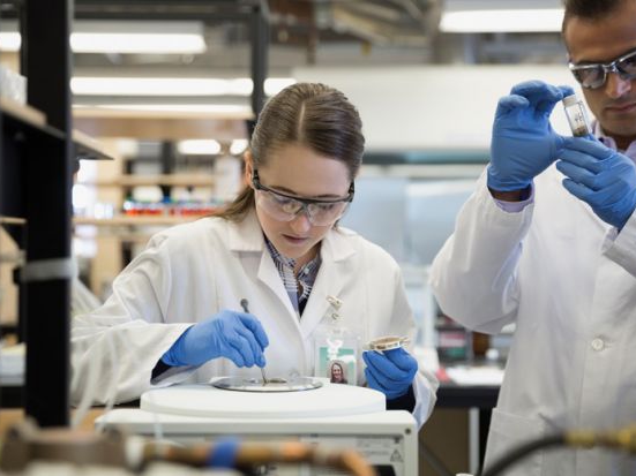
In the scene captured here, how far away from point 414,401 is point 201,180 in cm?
344

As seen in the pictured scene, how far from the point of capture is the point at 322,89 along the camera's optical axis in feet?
5.61

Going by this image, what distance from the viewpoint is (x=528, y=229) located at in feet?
5.61

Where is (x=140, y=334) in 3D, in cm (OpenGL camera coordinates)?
(-33, -18, -154)

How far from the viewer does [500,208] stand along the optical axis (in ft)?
5.41

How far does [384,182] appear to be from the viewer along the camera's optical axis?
460 cm

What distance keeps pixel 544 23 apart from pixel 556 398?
125 inches

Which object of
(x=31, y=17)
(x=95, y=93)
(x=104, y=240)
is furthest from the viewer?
(x=104, y=240)

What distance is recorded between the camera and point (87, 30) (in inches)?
178

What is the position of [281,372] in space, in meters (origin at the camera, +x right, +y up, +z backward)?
(-0.07, -0.27, -1.67)

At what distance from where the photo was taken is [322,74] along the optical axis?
18.8 feet

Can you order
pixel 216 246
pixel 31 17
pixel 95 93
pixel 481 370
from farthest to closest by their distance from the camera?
1. pixel 95 93
2. pixel 481 370
3. pixel 216 246
4. pixel 31 17

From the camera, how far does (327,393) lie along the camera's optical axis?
1.30 metres

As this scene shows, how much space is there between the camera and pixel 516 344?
1.80 metres

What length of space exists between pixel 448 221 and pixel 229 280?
3.23 m

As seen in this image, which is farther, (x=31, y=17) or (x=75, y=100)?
(x=75, y=100)

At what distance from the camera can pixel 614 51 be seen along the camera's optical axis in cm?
164

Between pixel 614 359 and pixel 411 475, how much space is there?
681 mm

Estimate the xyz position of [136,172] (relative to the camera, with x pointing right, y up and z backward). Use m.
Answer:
(-2.43, 0.88, -11.16)

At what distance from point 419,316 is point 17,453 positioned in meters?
3.40

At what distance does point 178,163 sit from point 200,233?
10.0 meters

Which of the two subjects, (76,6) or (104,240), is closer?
(76,6)

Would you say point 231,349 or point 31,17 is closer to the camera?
point 31,17
